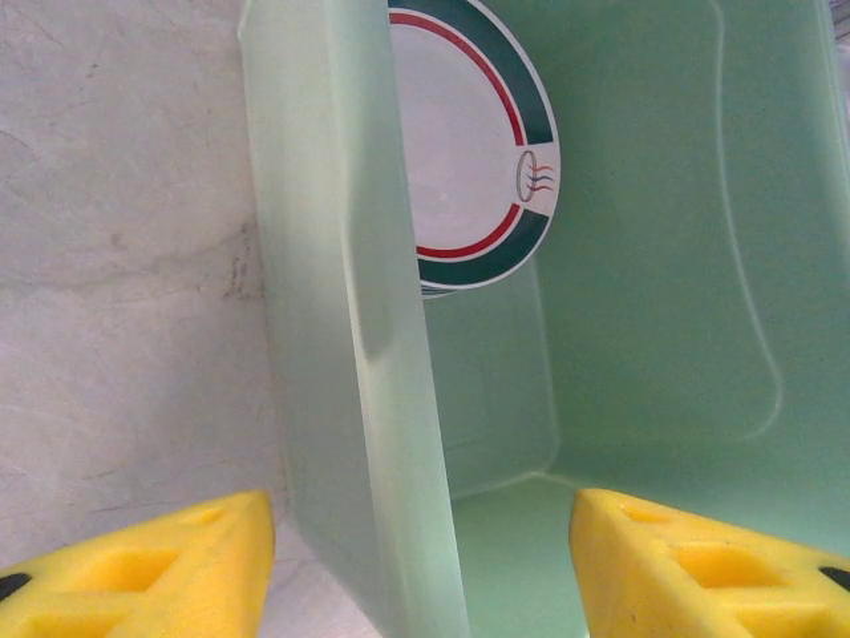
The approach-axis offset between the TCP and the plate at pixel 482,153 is 27.4cm.
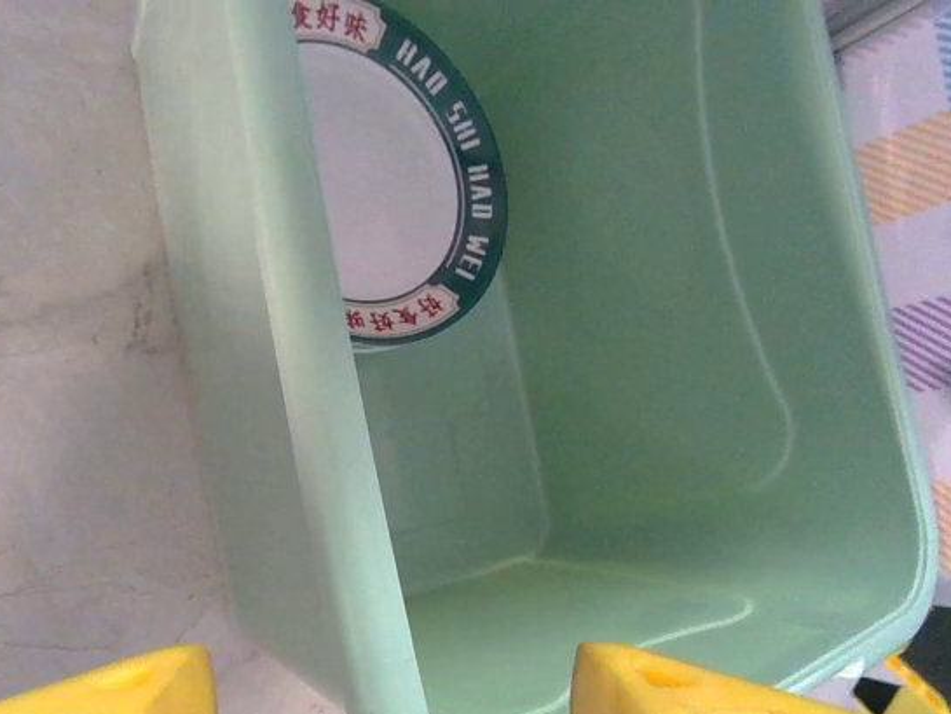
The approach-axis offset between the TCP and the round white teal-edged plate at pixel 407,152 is 32.3cm.
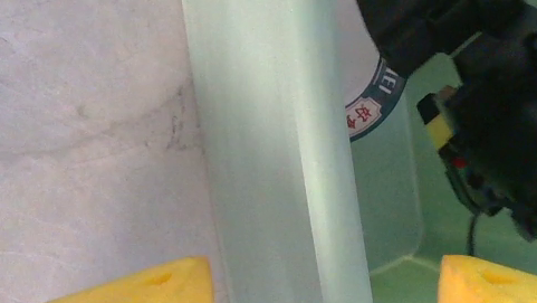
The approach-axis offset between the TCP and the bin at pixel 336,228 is 4.2cm.
